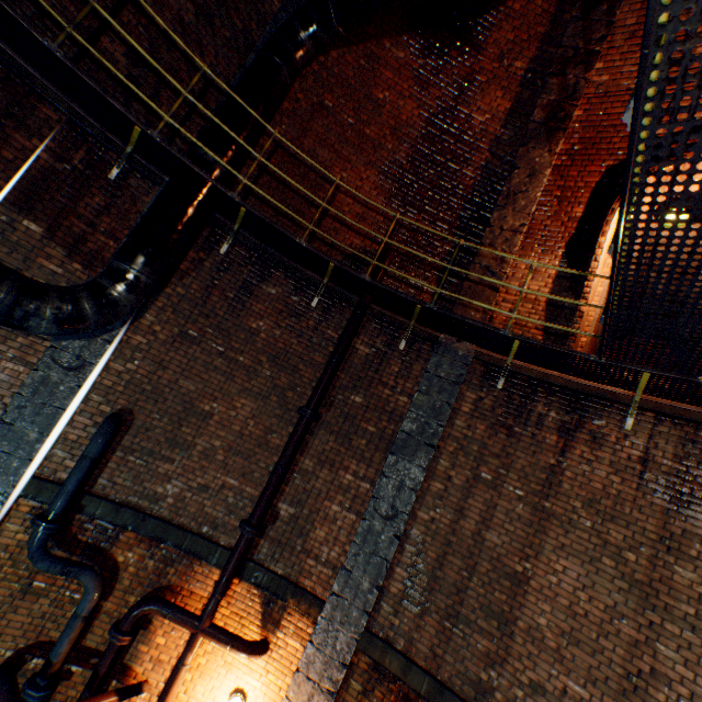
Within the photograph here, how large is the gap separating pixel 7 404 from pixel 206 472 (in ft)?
9.51

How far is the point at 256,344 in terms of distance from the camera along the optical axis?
6375 mm

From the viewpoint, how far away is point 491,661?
4.85m

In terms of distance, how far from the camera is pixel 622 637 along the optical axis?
4.37 meters

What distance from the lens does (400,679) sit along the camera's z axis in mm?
5027

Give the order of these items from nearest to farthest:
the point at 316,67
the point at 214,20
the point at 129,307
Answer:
1. the point at 129,307
2. the point at 214,20
3. the point at 316,67

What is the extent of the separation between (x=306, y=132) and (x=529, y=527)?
25.4ft

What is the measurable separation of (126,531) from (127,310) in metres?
3.51

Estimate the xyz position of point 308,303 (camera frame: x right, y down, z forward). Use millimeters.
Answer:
(-807, -912, 6707)

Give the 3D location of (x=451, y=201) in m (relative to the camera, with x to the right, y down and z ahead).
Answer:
(1.99, -2.97, 6.97)

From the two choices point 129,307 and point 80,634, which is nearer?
point 129,307

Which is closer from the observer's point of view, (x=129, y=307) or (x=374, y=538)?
(x=129, y=307)

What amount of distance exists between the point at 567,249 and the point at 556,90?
2.74m

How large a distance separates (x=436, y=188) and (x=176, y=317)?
547cm

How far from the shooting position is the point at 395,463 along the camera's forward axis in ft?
19.5

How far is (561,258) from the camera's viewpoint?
640 centimetres

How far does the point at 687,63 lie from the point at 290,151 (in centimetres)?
601

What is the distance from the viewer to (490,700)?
470 cm

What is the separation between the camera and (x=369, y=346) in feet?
22.0

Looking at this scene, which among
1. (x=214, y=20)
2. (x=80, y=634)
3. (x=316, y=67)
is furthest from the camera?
(x=316, y=67)

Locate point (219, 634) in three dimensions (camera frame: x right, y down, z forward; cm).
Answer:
(-194, 421, 521)

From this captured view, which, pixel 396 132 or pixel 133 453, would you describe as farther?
pixel 396 132

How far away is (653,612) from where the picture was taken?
14.2ft
